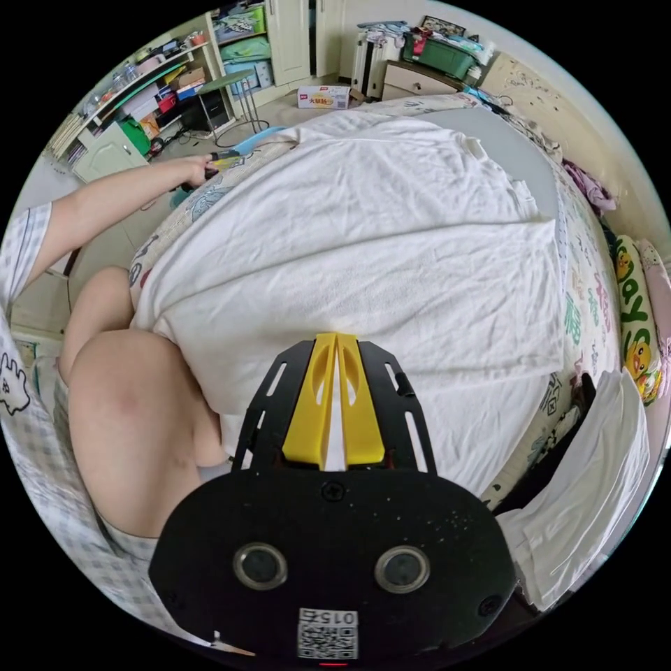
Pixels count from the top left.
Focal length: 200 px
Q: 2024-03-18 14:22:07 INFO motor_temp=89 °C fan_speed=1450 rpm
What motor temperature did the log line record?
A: The log recorded a motor temperature of 89 °C.
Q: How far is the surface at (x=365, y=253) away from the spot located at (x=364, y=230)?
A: 0.036 m.
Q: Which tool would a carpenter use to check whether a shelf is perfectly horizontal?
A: A spirit level
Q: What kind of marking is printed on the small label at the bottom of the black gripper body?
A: A QR code with some characters
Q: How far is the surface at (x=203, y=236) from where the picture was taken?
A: 0.199 m.
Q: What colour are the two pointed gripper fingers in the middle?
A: The gripper fingers are yellow.
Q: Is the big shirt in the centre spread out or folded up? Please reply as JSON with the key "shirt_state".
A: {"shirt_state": "spread out"}
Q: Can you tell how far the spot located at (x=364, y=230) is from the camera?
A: 0.212 m.
